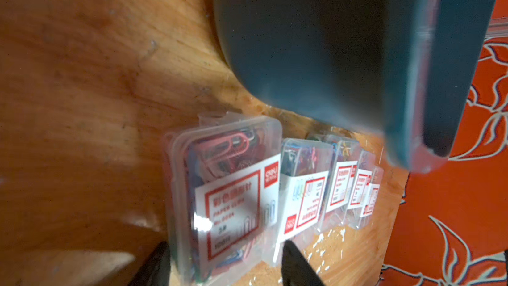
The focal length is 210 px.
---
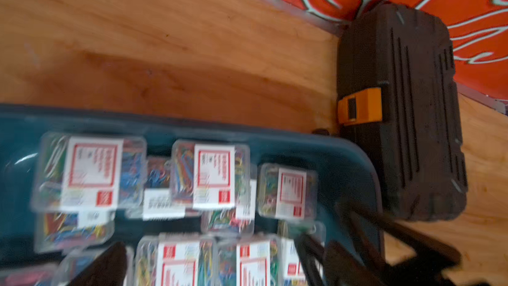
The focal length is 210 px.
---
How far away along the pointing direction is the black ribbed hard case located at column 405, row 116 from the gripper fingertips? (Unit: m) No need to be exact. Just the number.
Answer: 0.16
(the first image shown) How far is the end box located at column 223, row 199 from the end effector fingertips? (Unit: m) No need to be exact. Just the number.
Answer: 0.03
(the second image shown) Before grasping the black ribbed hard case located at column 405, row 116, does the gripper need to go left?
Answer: No
